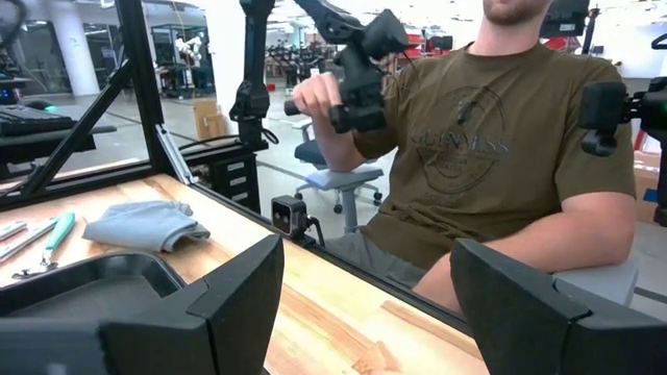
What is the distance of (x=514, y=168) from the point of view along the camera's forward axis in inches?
20.78

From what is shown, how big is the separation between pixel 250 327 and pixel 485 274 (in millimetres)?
58

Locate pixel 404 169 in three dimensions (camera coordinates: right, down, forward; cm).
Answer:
(13.3, -4.2, 65.4)

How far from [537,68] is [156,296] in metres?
0.62

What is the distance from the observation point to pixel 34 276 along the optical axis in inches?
13.95

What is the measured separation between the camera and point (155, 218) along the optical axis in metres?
0.47

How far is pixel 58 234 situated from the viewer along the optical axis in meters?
0.47

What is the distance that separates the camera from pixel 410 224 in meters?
0.64

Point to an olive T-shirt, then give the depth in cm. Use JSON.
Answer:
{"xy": [500, 157], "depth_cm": 53.5}

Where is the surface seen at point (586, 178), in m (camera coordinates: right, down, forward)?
(0.347, -0.017, 0.464)

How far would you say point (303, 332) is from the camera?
31.3 centimetres

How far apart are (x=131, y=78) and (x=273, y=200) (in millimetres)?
465

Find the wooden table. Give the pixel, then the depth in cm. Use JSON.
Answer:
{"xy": [334, 322], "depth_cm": 32.5}

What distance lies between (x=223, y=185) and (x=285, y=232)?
1.458ft

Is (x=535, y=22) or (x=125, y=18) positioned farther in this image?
(x=125, y=18)

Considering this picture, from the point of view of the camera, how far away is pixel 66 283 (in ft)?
1.20

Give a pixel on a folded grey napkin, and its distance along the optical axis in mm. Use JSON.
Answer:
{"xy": [146, 224], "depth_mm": 451}

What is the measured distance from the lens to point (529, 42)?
1.783 feet

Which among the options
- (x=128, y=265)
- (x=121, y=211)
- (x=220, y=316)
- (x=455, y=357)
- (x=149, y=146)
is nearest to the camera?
(x=220, y=316)

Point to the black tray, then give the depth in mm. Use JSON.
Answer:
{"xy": [99, 280], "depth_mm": 381}

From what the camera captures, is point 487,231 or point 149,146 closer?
point 487,231
